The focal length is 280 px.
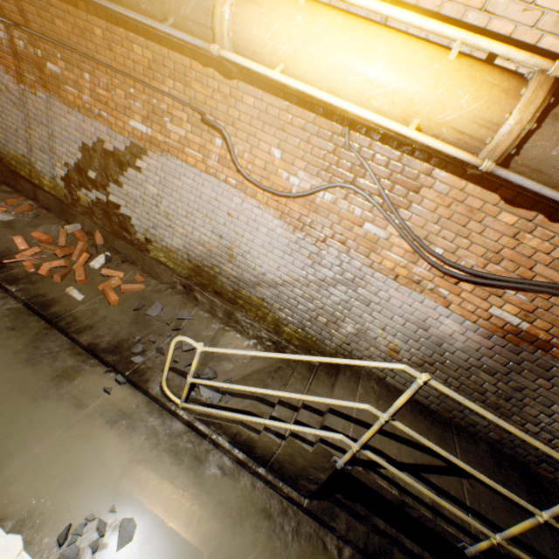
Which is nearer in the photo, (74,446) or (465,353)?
(74,446)

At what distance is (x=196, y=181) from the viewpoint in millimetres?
3762

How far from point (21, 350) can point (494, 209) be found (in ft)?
17.3

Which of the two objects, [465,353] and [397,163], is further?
[465,353]

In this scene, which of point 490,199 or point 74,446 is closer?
point 490,199

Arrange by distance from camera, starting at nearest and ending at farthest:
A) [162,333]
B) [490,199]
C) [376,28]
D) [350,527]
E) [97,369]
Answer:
[376,28] → [490,199] → [350,527] → [97,369] → [162,333]

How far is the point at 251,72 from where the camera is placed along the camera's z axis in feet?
7.98

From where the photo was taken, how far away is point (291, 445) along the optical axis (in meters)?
2.81

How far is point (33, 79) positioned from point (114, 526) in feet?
19.4

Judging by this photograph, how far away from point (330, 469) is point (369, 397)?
0.98 metres

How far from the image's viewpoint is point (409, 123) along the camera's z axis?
6.04 ft

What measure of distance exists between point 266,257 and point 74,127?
3.60 meters

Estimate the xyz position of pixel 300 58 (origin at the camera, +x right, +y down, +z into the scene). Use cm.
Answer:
(14, -148, 188)

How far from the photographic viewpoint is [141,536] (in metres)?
2.42

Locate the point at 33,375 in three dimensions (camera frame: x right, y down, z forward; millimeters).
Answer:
(-2764, 1075, 3143)

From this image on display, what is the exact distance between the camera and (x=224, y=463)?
10.3 feet

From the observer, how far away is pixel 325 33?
1769mm

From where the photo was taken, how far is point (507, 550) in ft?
8.11

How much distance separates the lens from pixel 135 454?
2.89 m

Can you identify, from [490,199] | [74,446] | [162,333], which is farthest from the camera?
[162,333]

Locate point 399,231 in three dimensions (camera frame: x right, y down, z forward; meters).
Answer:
(1.25, -0.49, 2.91)

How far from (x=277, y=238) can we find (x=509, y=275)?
2491 millimetres

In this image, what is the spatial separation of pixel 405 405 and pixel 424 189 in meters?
2.59
